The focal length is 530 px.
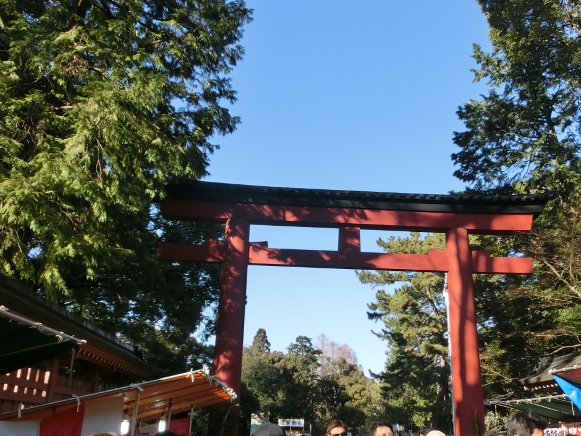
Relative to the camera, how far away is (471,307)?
1035 cm

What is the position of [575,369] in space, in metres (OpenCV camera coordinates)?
(3.63, 1.93, 6.45)

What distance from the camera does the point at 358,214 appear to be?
10.8 meters

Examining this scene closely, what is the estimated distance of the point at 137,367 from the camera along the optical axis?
8104 millimetres

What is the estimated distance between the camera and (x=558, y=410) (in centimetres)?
1093

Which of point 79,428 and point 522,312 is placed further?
point 522,312

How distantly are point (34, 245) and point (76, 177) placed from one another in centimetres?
191

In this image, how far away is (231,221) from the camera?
1066 cm

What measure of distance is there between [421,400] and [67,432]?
24217mm

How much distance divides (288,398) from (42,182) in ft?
74.2

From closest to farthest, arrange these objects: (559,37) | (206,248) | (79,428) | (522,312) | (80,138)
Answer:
(79,428) < (80,138) < (206,248) < (559,37) < (522,312)

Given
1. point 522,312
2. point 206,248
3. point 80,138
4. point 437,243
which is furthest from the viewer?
point 437,243

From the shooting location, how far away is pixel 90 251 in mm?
7486

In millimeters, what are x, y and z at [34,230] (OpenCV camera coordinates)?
(-3277, 169, 7015)

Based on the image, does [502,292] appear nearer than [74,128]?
No

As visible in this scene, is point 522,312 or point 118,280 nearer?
point 118,280

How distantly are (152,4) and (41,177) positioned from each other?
14.4 feet

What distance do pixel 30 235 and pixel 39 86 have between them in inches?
87.8

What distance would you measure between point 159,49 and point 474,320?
7.71 m

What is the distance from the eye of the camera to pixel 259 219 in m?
10.7

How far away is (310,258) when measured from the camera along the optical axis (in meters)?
10.6

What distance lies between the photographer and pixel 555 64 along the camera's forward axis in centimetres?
1380

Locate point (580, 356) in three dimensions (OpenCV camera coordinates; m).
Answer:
(4.03, 1.92, 7.03)
